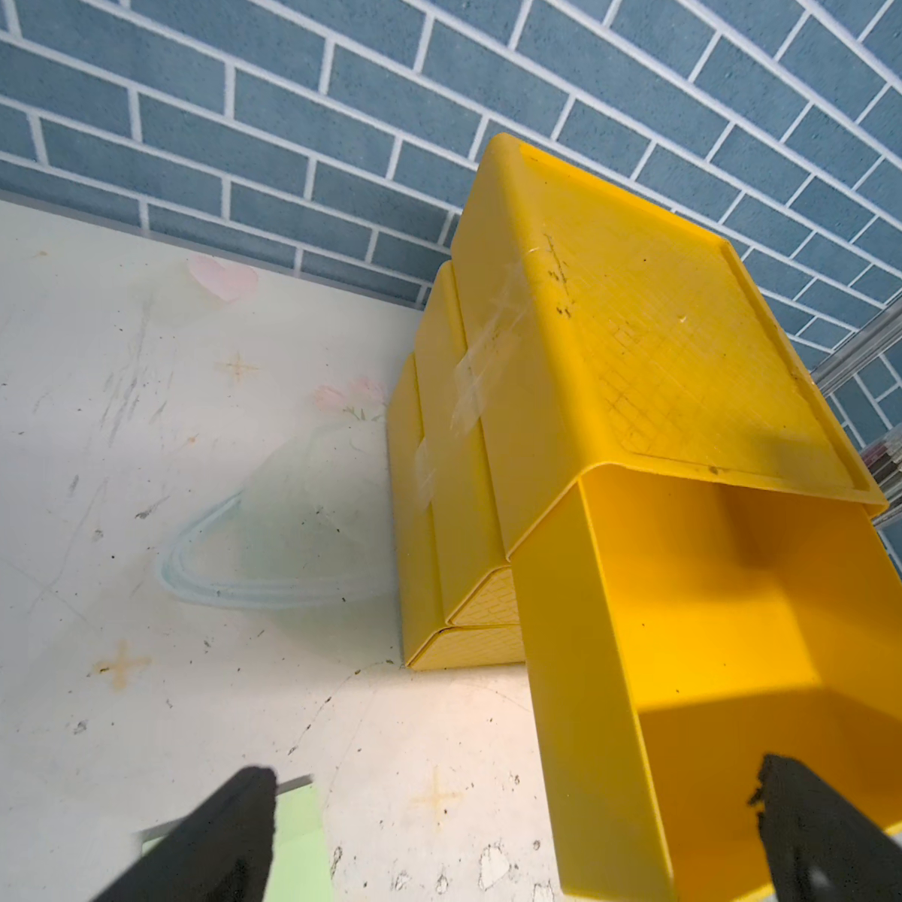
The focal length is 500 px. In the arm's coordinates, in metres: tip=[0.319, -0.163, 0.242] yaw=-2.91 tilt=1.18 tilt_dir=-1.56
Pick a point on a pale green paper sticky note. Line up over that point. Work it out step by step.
Pale green paper sticky note: pixel (300, 853)
Going straight down, the gripper lands at: (305, 855)
Error right in the image ≈ -0.003 m
Error up in the image ≈ 0.001 m
Image right, in the arm's axes = (cos(yaw), sin(yaw)) = (cos(-2.91), sin(-2.91)) = (-0.973, -0.230)
Image up, in the arm's axes = (-sin(yaw), cos(yaw)) = (0.230, -0.973)
Move = error right * image right + error up * image up = -0.003 * (-0.973, -0.230) + 0.001 * (0.230, -0.973) = (0.003, 0.000) m
Goal = tip + move = (0.319, -0.163) + (0.003, 0.000) = (0.322, -0.163) m
Length of the move = sqrt(0.003^2 + 0.000^2) = 0.003 m
Lined up before moving (within 0.02 m)? 0.003 < 0.02, so yes
